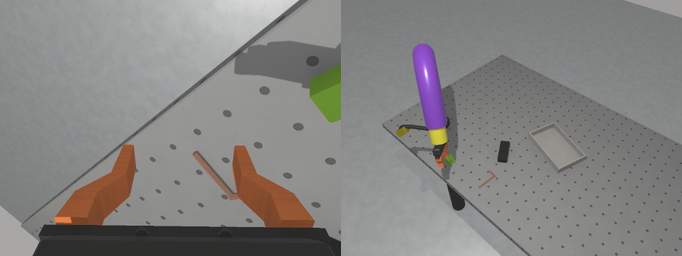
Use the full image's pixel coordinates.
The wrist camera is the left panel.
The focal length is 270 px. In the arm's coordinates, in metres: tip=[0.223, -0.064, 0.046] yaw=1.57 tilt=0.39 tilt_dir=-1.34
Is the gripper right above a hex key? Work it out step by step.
Hex key: pixel (215, 177)
Spot straight below the gripper: (232, 68)
Error right in the image ≈ -0.005 m
Error up in the image ≈ -0.156 m
Image right, in the arm's axes = (cos(yaw), sin(yaw)) = (cos(1.57), sin(1.57)) = (0.001, 1.000)
Image up, in the arm's axes = (-sin(yaw), cos(yaw)) = (-1.000, 0.001)
Move = error right × image right + error up × image up = -0.005 × (0.001, 1.000) + (-0.156) × (-1.000, 0.001) = (0.156, -0.005) m
Goal = tip + move = (0.223, -0.064) + (0.156, -0.005) = (0.379, -0.069) m
Distance to move = √(0.156² + (-0.005)²) = 0.156 m
Lined up (within 0.02 m)? 0.156 ≥ 0.02, so no
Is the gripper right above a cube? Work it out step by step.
Cube: pixel (338, 93)
Spot straight below the gripper: (232, 68)
Error right in the image ≈ 0.087 m
Error up in the image ≈ 0.012 m (measured in the arm's xy plane; from this camera angle, the point appears below the landing spot)
Image right, in the arm's axes = (cos(yaw), sin(yaw)) = (cos(1.57), sin(1.57)) = (0.001, 1.000)
Image up, in the arm's axes = (-sin(yaw), cos(yaw)) = (-1.000, 0.001)
Move = error right × image right + error up × image up = 0.087 × (0.001, 1.000) + 0.012 × (-1.000, 0.001) = (-0.012, 0.087) m
Goal = tip + move = (0.223, -0.064) + (-0.012, 0.087) = (0.211, 0.023) m
Distance to move = √((-0.012)² + 0.087²) = 0.088 m
Lined up (within 0.02 m)? 0.088 ≥ 0.02, so no
